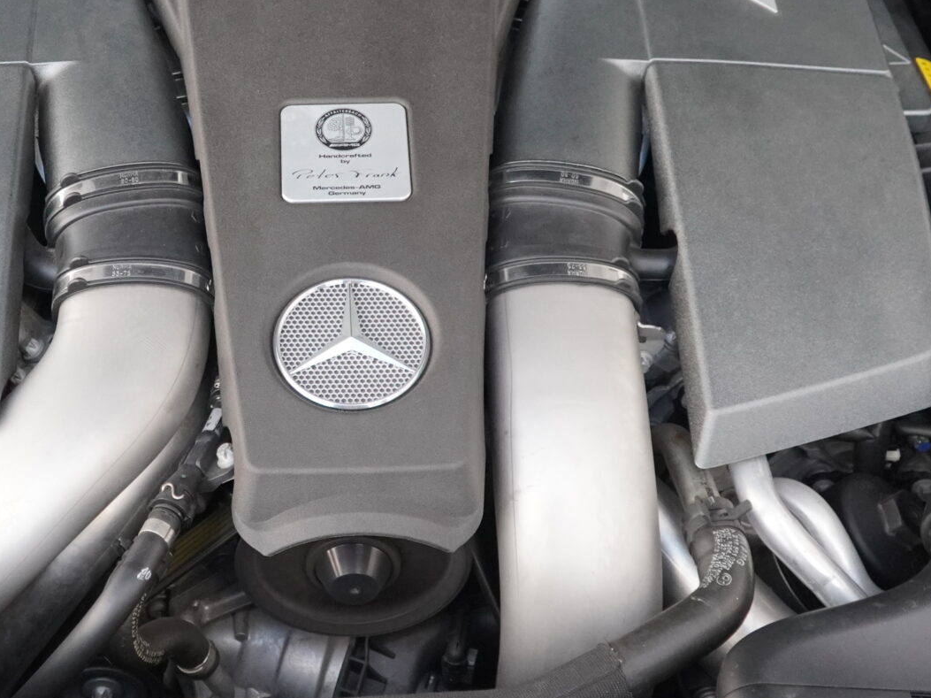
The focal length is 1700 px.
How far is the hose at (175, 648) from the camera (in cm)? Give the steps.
Edge pixels: (132, 631), (218, 663)
True span ≈ 4.7 cm
Span in the image = √((218 − 132)² + (663 − 631)²) = 92 px
Depth = focal length × true span / span in the image = 1700 × 4.7 / 92 = 86.8 cm
